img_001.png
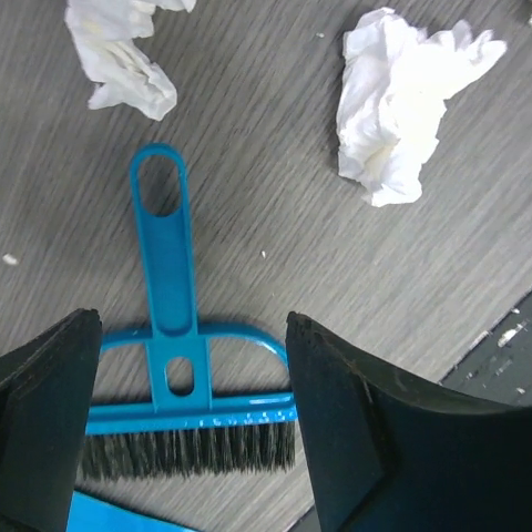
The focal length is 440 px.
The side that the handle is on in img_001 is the left.
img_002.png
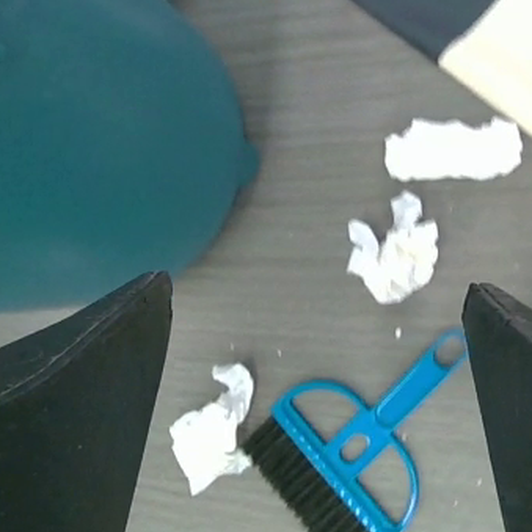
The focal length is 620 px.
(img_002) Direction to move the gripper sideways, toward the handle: right.
